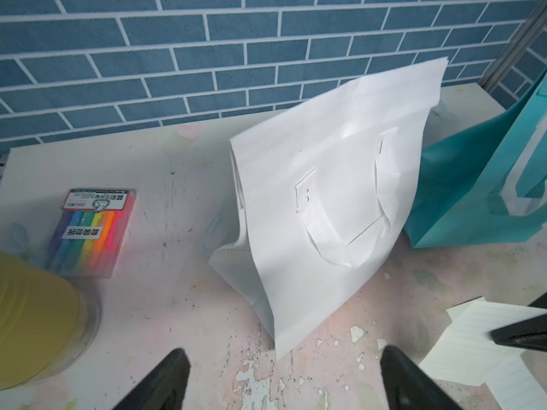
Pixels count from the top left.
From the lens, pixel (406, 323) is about 0.312 m away.
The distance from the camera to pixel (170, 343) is 0.294 m.
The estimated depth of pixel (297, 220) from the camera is 0.185 m.
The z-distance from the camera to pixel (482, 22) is 0.542 m.
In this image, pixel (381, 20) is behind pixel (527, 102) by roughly 0.248 m.
